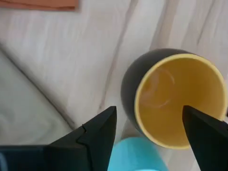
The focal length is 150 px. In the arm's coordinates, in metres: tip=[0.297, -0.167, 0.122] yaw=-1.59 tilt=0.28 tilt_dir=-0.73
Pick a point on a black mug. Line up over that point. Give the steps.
Black mug: pixel (173, 97)
Spot straight below the gripper: (127, 87)
Error right in the image ≈ 0.069 m
Error up in the image ≈ -0.015 m
Image right, in the arm's axes = (cos(yaw), sin(yaw)) = (cos(-1.59), sin(-1.59)) = (-0.019, -1.000)
Image up, in the arm's axes = (-sin(yaw), cos(yaw)) = (1.000, -0.019)
Move = error right * image right + error up * image up = 0.069 * (-0.019, -1.000) + (-0.015) * (1.000, -0.019) = (-0.016, -0.069) m
Target = tip + move = (0.297, -0.167) + (-0.016, -0.069) = (0.281, -0.236) m
Distance to move = sqrt((-0.016)^2 + (-0.069)^2) = 0.071 m
Already lined up (within 0.02 m)? 0.071 >= 0.02, so no
